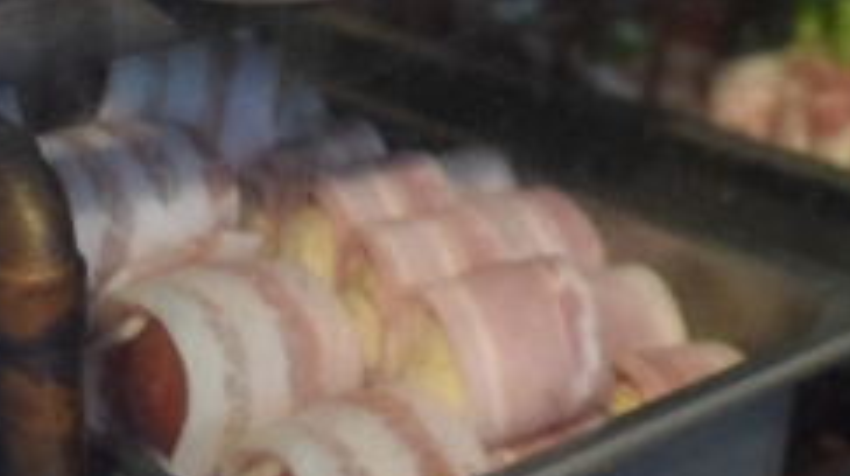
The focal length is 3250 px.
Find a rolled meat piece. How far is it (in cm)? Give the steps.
Location: (222, 358)
Edges: (106, 397), (341, 316)
Size in pixels = √((341 − 106)² + (397 − 316)²) = 249 px
Physical size ≈ 5.3 cm
Distance from the camera = focal length × physical size / size in pixels = 3250 × 5.3 / 249 = 69.2 cm
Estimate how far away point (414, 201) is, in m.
0.773
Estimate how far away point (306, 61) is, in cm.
72.3
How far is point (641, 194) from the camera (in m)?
0.826
